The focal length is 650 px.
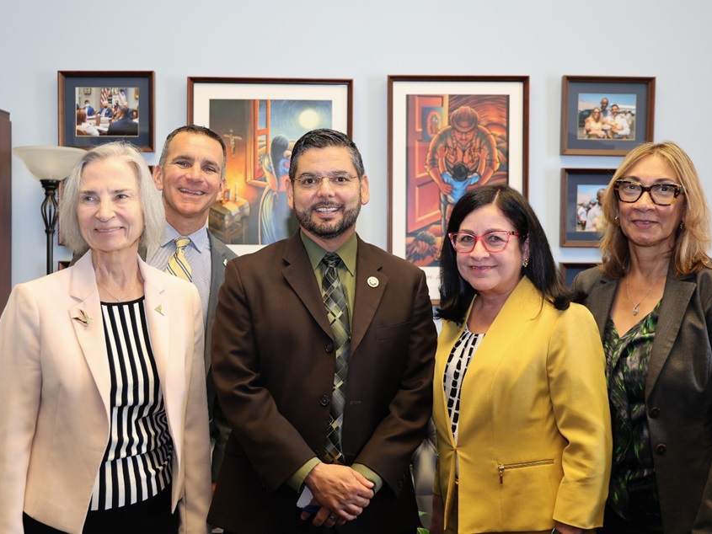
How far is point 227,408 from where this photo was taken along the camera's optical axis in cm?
190

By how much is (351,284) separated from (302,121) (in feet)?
5.62

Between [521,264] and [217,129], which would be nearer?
[521,264]

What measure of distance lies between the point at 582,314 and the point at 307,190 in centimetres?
89

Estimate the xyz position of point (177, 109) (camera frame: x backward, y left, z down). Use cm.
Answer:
(-353, 96, -85)

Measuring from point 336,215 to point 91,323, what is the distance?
2.50ft

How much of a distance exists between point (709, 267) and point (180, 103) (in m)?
2.72

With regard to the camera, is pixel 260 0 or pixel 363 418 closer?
pixel 363 418

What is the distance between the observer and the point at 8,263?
351 centimetres

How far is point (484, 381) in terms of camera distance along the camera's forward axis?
1.79 m

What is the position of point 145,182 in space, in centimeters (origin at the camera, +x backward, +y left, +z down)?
(-196, 63, -25)

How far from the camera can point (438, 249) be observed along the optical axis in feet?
11.8

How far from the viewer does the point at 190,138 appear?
262 centimetres

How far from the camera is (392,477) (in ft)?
6.15

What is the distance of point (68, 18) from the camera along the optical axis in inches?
139

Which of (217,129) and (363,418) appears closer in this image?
(363,418)

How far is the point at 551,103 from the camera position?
3552 mm

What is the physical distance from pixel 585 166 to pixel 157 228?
8.10 feet

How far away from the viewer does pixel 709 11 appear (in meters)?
3.58

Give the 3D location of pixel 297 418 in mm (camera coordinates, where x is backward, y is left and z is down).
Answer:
(-1908, 169, 440)

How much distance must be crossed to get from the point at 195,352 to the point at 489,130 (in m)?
2.18
